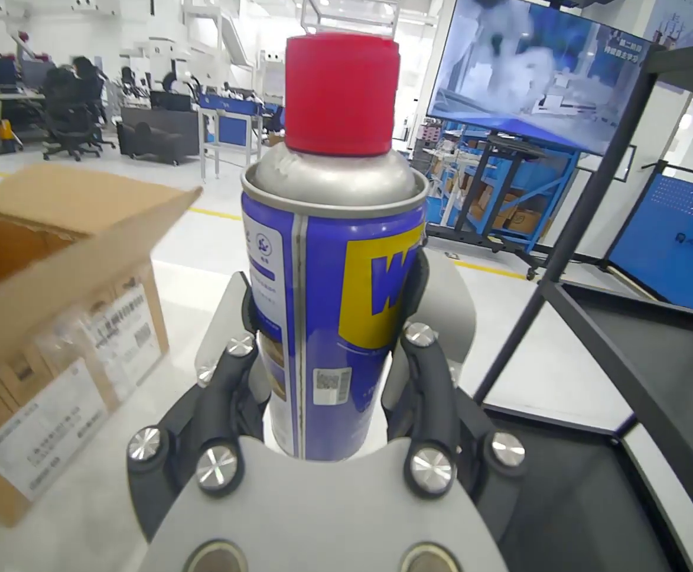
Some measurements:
- Has pixel (x=579, y=334) got more than 0.9 m of space between it and the camera?
- No.
- camera to pixel (x=167, y=254) distance pls
In m, please. Reply in plain English.
- 1.903 m, roughly.
- What's the camera depth reading for pixel (x=110, y=57) (m)? Reply in plain English.
- Around 4.362 m.
- Which of pixel (x=235, y=286) and the box seen at (x=56, y=306) is at the greater distance from the camera? Reply in plain English.
- I'd go with the box seen at (x=56, y=306).
- How far do you reckon pixel (x=167, y=254) is from pixel (x=48, y=154) (m)? Reply in plain English.
- 3.439 m or so.
